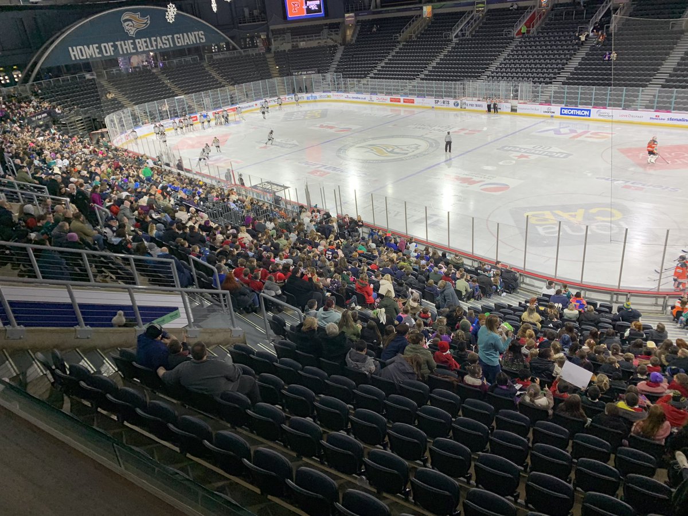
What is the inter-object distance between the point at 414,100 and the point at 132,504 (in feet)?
135

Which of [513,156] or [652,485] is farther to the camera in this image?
[513,156]

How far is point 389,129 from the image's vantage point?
35625 mm

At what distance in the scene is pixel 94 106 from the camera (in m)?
39.2

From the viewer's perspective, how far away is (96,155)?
24.8 metres

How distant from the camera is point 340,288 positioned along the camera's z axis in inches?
445

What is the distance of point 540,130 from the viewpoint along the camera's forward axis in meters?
31.7

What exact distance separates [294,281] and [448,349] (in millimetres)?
3595

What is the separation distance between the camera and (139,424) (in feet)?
17.5

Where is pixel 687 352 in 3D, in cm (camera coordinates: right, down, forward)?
(500, 137, 760)

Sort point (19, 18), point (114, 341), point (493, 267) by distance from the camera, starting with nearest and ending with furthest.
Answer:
1. point (114, 341)
2. point (493, 267)
3. point (19, 18)

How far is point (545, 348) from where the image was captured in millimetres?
8211

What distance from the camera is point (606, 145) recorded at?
2733cm

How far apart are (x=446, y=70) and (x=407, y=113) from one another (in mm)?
6703

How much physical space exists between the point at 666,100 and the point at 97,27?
41072mm

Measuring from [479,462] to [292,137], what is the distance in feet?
108

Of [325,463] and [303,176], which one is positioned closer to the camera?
[325,463]

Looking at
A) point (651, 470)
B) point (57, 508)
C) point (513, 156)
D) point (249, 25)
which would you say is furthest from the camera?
point (249, 25)

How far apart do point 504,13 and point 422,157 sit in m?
23.8

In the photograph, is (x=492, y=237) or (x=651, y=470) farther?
(x=492, y=237)

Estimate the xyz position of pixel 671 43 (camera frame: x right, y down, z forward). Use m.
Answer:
(18.71, -12.25, 29.89)

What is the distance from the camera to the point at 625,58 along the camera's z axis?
98.7 feet

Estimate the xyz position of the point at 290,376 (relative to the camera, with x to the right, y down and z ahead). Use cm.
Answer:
(-71, 158, 698)
